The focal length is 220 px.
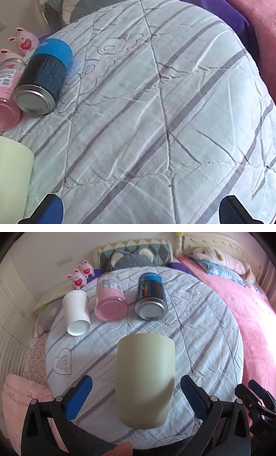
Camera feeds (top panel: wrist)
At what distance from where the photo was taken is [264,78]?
20.35 inches

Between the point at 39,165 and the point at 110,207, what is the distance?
116 millimetres

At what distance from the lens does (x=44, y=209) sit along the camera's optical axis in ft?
0.296

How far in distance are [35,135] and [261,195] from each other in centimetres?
27.7

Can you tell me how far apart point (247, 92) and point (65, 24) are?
972 millimetres

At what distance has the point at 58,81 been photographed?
11.26 inches

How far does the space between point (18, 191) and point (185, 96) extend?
0.605 ft

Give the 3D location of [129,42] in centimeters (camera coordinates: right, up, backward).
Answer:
(-1.3, 10.0, -30.3)

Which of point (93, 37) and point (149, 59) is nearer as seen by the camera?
point (149, 59)

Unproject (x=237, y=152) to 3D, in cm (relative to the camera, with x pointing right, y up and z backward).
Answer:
(7.7, -2.9, -15.4)

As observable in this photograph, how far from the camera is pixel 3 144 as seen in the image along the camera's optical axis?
0.607ft

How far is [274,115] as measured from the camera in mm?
211

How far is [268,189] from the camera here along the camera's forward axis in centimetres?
19.4

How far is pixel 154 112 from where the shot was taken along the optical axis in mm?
197

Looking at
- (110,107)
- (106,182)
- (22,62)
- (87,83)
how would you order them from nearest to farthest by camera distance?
(106,182), (110,107), (87,83), (22,62)

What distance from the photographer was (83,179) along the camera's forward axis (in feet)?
0.596

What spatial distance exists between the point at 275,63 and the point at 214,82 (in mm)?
374

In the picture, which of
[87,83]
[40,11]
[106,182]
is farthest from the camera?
[40,11]

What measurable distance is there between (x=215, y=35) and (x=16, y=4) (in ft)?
4.444

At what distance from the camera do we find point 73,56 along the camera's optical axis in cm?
35.6

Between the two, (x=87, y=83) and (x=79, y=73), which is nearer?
(x=87, y=83)

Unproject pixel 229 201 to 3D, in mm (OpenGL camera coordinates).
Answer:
(46, -44, -95)

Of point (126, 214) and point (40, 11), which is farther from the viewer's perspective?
point (40, 11)
